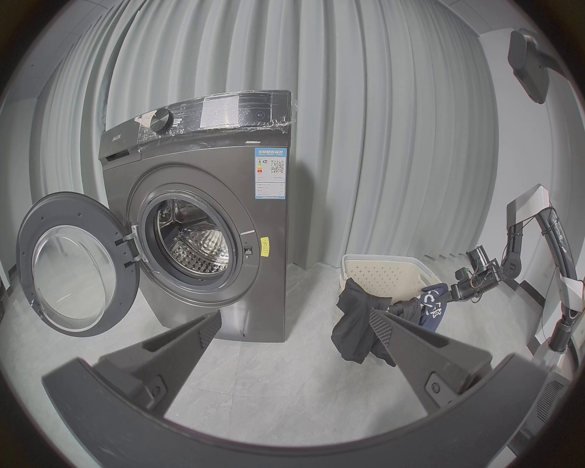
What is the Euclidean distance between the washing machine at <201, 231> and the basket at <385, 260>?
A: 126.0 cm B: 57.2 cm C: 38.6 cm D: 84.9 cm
D
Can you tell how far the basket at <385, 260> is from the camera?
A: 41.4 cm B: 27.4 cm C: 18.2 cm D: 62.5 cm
D
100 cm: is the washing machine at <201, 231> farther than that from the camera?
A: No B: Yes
A
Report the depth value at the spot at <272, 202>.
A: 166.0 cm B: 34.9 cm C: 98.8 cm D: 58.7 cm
B
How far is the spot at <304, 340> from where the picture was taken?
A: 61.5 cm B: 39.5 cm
A
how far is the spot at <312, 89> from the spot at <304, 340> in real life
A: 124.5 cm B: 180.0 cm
A
